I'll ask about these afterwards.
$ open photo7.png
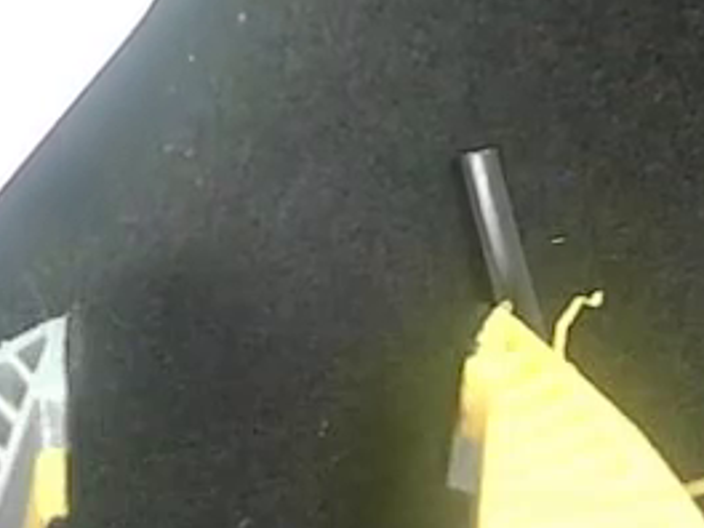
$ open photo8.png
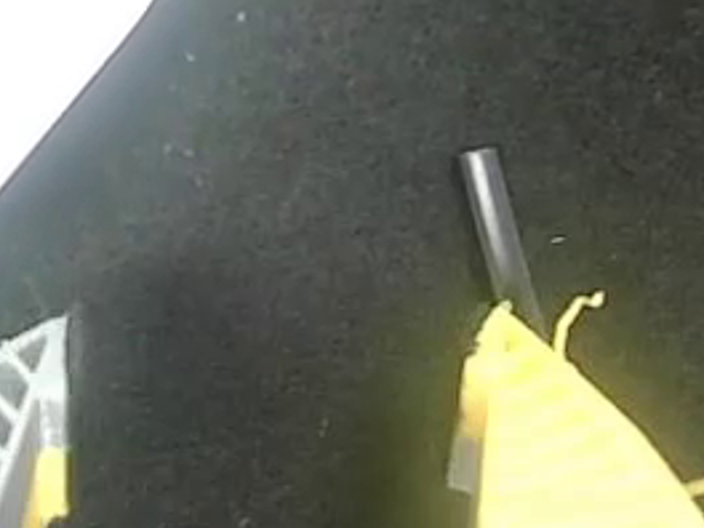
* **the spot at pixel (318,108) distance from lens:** 5.5 inches.
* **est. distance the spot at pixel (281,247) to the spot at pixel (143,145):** 0.8 inches.
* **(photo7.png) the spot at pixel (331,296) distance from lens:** 5.8 inches.
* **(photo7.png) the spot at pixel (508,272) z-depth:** 5.9 inches.
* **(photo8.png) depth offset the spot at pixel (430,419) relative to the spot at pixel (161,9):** 0.8 inches.
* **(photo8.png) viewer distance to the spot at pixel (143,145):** 5.3 inches.
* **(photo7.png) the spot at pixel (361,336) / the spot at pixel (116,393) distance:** 1.2 inches.
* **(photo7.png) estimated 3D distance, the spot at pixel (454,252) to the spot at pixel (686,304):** 1.3 inches.
